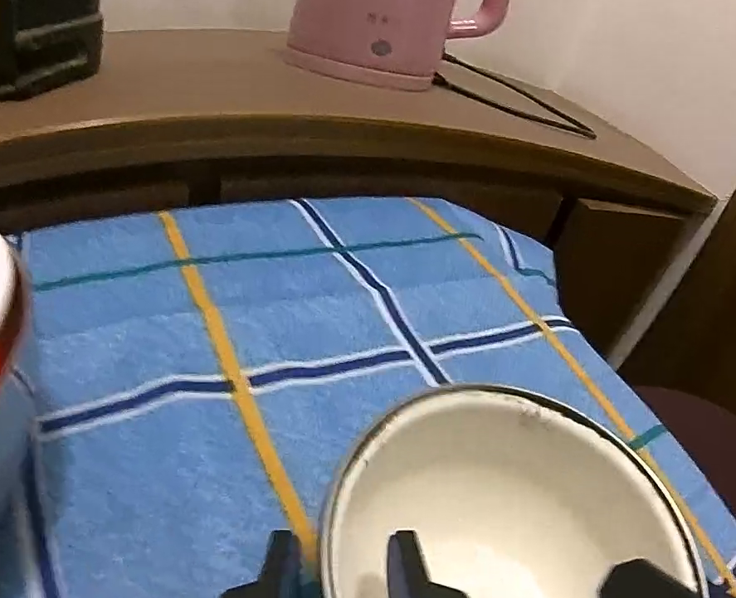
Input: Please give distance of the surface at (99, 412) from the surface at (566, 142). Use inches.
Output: 18.1
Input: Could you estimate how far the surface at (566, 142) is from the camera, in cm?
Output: 45.7
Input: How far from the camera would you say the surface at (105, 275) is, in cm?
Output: 20.4
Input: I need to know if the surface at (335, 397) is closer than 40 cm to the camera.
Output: Yes
